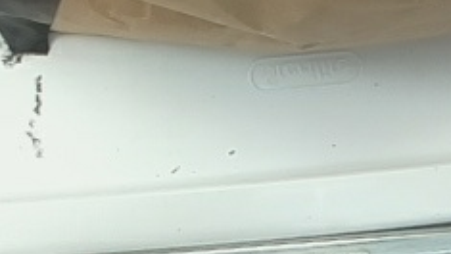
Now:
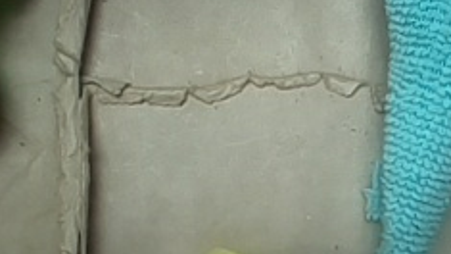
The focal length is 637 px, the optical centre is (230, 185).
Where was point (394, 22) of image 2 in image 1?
out of view
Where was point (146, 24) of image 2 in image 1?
out of view
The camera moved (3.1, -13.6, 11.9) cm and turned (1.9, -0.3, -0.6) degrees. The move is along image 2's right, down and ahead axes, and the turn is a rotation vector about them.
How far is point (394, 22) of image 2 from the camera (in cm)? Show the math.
Same point in image 1: out of view, so can't triangulate
Depth by eye ~ 14.5 cm
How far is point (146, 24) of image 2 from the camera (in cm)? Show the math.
Same point in image 1: out of view, so can't triangulate
Depth by eye ~ 17.0 cm
